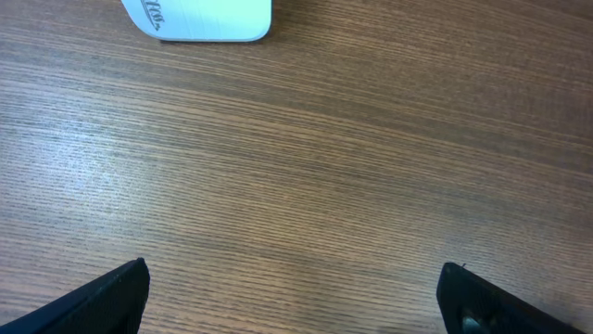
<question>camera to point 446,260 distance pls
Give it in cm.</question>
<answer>About 19.9 cm.</answer>
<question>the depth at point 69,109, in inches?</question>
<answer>About 7.8 in.</answer>
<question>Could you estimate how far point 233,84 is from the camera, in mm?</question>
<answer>About 208 mm.</answer>
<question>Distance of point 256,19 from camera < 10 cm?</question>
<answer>Nope.</answer>
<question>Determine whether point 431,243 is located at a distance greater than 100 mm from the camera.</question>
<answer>Yep.</answer>
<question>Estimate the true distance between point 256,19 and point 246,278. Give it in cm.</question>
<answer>About 16.2 cm.</answer>
